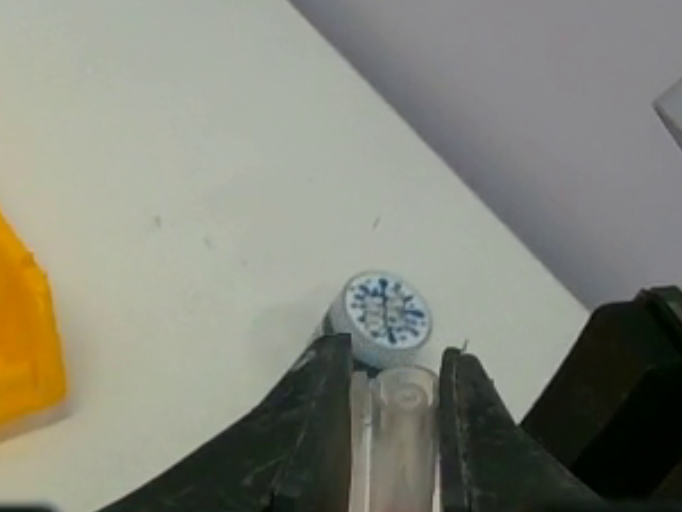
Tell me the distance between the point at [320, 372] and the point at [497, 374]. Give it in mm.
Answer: 551 millimetres or so.
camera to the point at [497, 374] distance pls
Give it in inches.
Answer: It's roughly 26.1 inches from the lens.
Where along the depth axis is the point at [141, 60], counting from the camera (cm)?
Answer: The depth is 73.7 centimetres.
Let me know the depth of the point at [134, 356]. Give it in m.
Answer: The depth is 0.552 metres.
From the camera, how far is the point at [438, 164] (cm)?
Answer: It's 80.7 centimetres away.
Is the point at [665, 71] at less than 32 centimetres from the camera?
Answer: No.
